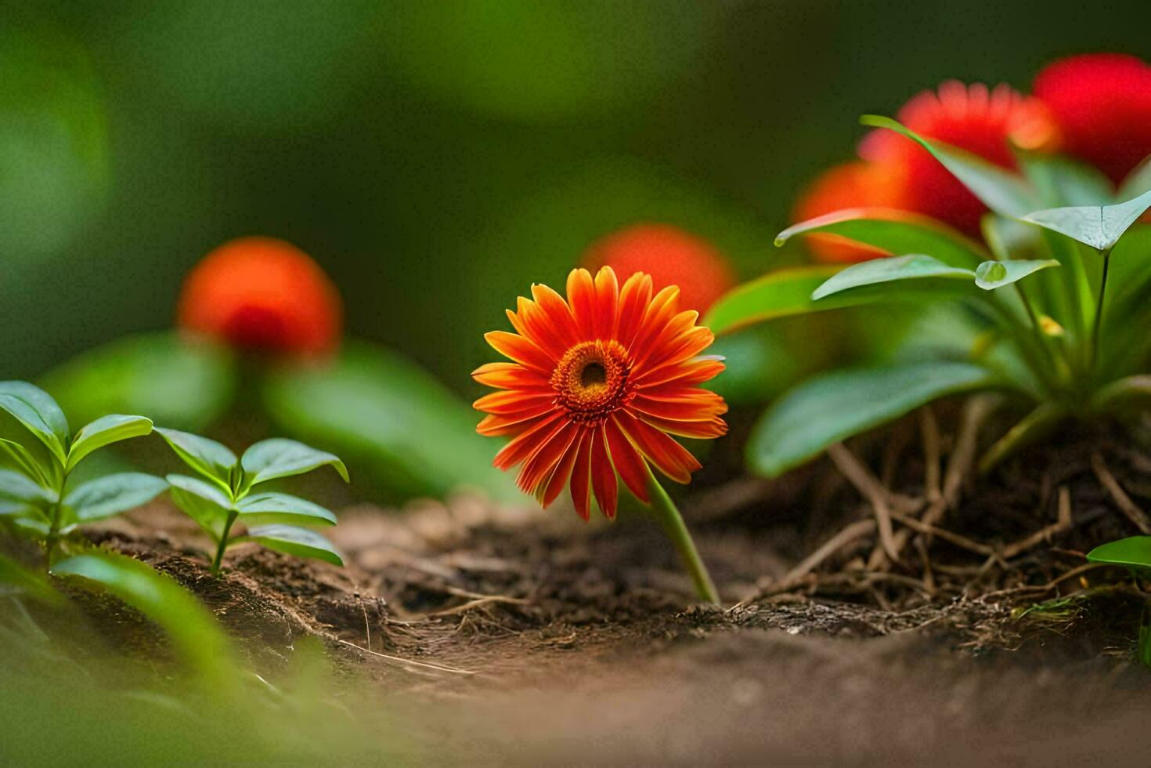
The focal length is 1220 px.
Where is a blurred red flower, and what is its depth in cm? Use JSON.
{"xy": [964, 132], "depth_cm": 44.9}
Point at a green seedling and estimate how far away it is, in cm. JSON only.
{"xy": [243, 496], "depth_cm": 32.1}
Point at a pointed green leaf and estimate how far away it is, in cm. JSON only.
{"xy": [851, 409], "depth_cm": 38.8}
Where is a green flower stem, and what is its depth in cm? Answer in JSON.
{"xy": [681, 540], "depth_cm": 34.0}
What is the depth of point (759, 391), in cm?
49.0
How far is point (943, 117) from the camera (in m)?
0.453
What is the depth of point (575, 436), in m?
0.312
